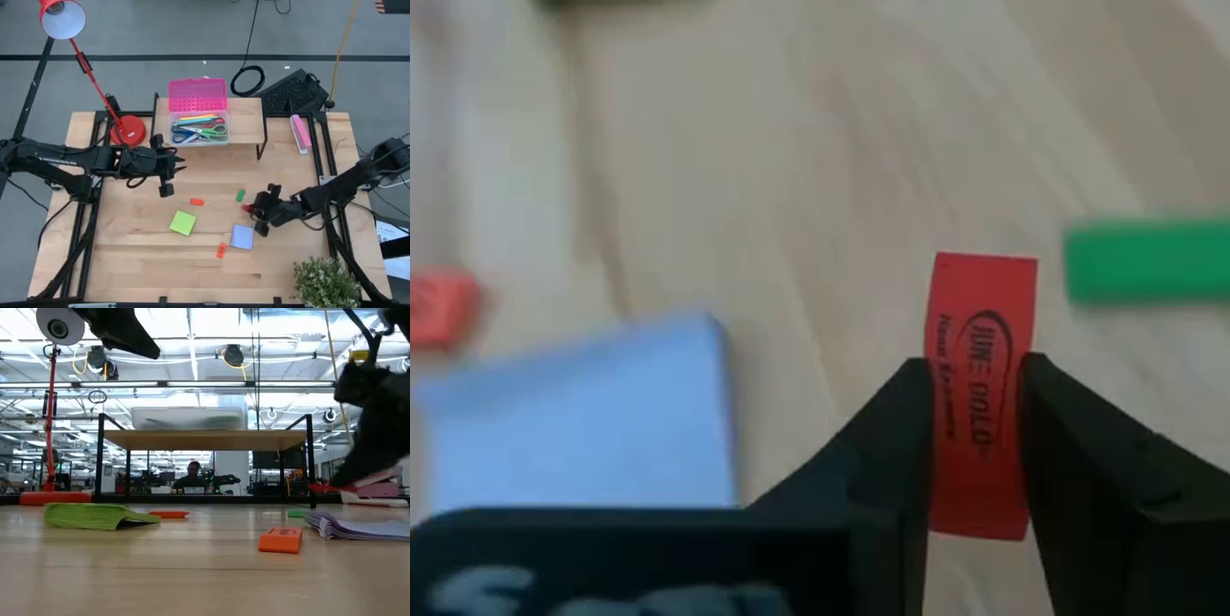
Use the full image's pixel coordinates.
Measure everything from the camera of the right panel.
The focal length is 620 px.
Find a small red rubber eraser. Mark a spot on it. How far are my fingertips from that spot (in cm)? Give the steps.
Where the fingertips would meet: at (967, 379), depth ≈ 10.9 cm
Small red rubber eraser: at (978, 393), depth ≈ 10.6 cm
Forward = object depth − fingertip depth = 10.6 − 10.9 = -0.3 cm
Right of the fingertips ≈ 0.2 cm
Down from the fingertips ≈ 0.2 cm
Straight-line distance = √(forward² + right² + down²) = √((-0.3)² + 0.2² + 0.2²) = 0.4 cm
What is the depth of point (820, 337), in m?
0.161
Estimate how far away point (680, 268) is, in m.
0.175
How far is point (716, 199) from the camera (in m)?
0.184
